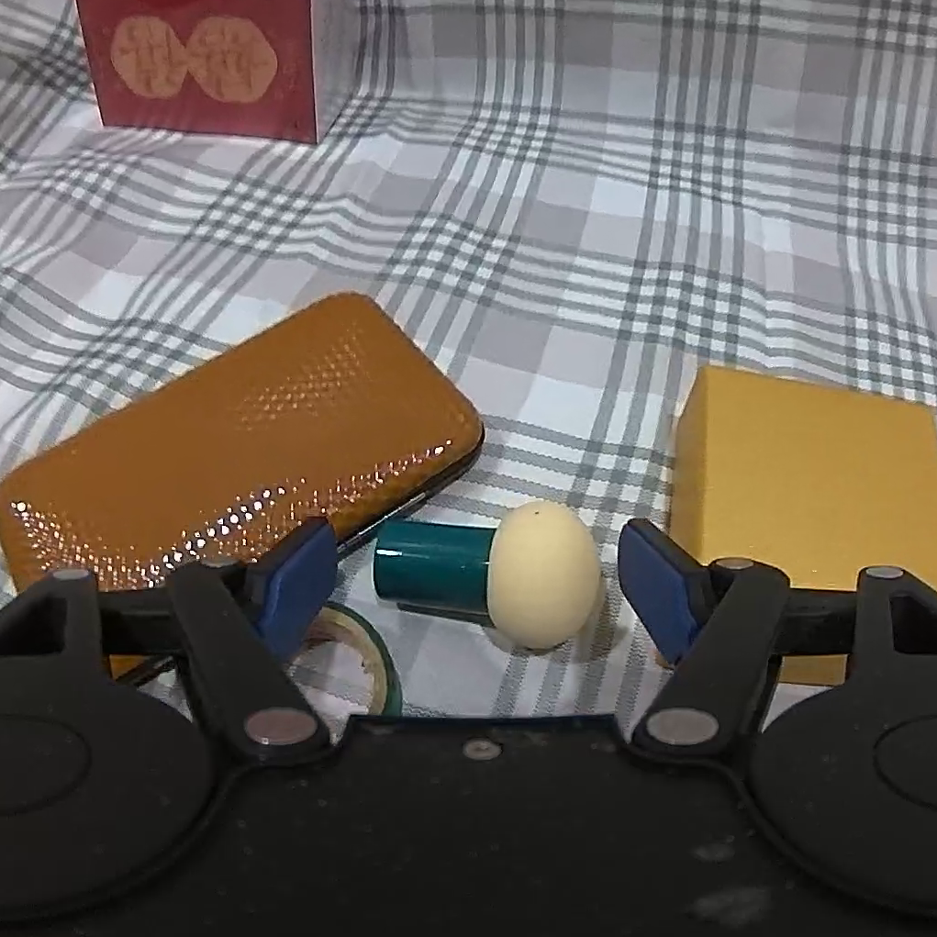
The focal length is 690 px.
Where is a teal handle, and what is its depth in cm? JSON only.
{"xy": [431, 566], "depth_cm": 16.8}
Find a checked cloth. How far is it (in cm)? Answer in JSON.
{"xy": [652, 172], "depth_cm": 31.5}
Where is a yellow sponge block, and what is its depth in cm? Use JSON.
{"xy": [817, 484], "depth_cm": 17.1}
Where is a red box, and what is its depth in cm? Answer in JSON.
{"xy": [202, 52], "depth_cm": 28.9}
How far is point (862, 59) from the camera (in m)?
0.263
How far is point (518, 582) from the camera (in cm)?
16.1
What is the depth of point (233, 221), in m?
0.284
